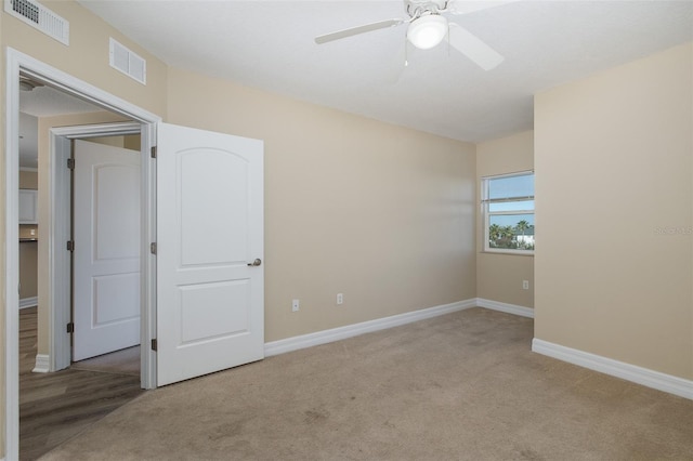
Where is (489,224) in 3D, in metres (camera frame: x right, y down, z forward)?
(2.24, -0.09, 5.16)

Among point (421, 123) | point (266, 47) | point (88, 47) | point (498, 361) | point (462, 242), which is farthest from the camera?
point (462, 242)

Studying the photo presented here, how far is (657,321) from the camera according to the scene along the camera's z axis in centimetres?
256

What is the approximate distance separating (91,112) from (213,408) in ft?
9.17

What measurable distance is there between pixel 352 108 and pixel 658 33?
2.50 m

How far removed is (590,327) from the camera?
2936 millimetres

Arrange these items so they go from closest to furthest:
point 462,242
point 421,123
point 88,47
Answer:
point 88,47 → point 421,123 → point 462,242

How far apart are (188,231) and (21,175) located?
19.9 ft

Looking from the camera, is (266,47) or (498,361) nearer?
(266,47)

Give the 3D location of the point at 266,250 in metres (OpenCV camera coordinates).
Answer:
(-0.78, 0.20, 3.21)

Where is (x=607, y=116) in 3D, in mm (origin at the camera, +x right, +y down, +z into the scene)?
(2219, -969, 2801)

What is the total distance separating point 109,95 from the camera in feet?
7.06

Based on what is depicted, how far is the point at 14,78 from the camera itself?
1595mm

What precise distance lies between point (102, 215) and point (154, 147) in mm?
1285

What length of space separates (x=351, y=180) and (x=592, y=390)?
2.86 metres

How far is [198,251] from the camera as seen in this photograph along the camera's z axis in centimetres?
270

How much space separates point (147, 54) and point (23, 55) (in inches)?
39.2

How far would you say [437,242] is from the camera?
15.3ft

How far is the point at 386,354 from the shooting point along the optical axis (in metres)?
3.24

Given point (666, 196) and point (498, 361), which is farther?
point (498, 361)

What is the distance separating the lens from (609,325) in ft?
9.27

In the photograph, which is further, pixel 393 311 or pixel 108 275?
pixel 393 311

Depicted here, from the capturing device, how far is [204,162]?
2.72 m
